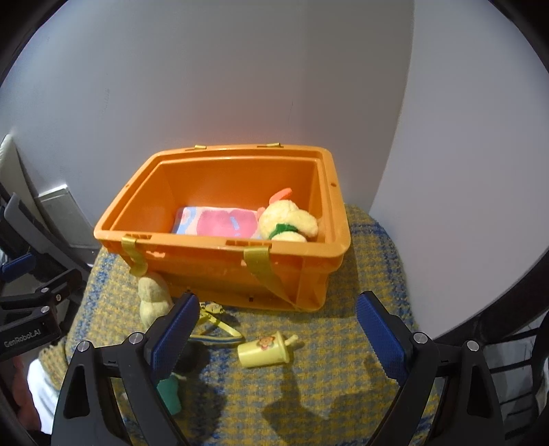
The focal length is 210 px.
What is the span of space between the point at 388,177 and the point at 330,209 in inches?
9.13

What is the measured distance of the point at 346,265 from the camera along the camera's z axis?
1.073ft

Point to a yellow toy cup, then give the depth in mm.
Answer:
(266, 349), 219 mm

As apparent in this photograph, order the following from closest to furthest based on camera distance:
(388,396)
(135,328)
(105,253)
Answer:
1. (388,396)
2. (135,328)
3. (105,253)

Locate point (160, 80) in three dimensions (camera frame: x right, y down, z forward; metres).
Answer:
(-0.235, -0.302, 0.278)

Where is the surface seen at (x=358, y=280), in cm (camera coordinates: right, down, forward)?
(12.1, 7.1, 30.8)

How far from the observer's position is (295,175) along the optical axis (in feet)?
1.011

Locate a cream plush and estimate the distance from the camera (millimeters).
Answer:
(152, 298), 221 millimeters

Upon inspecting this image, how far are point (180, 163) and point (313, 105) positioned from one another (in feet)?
0.776

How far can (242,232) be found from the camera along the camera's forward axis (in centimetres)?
34.5

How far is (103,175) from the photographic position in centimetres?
42.9

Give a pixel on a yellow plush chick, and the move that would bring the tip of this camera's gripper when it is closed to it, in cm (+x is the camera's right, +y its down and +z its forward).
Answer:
(288, 221), offset (0.9, -5.4, 13.9)

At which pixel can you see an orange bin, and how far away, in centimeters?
(219, 256), 18.6 centimeters

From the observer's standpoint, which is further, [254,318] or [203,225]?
[203,225]

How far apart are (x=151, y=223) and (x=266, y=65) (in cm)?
31.4

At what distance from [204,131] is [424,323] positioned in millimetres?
524

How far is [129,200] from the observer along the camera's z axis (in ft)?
0.815

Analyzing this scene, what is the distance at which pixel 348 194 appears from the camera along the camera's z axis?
410 mm

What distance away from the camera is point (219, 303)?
271 millimetres

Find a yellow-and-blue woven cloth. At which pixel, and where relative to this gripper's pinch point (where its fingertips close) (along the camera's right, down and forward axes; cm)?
(343, 394), offset (7.5, 15.7, 6.5)

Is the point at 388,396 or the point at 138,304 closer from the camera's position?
the point at 388,396

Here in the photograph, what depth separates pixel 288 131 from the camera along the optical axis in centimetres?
33.5

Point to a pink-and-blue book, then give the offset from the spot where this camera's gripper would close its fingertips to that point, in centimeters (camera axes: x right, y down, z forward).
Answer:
(219, 223), offset (-10.6, -5.6, 22.6)
